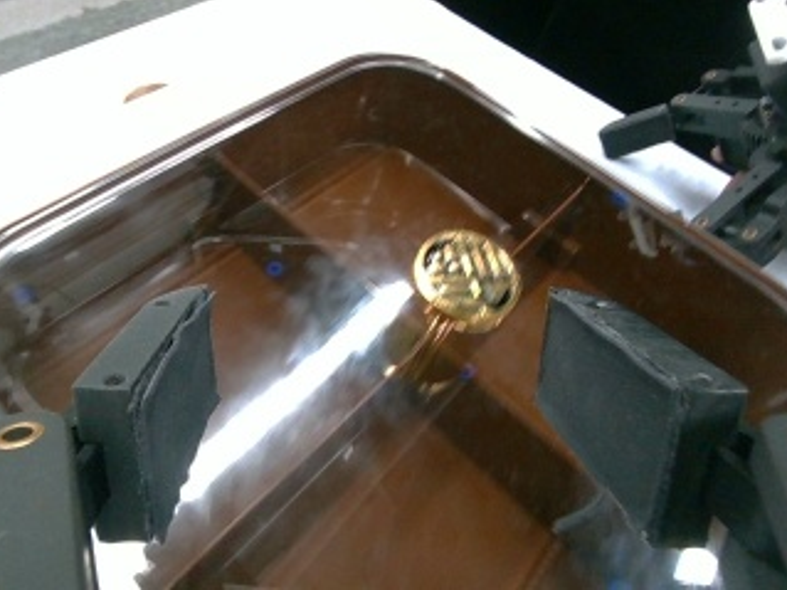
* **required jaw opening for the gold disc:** 0.034m
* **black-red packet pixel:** no black-red packet in this image
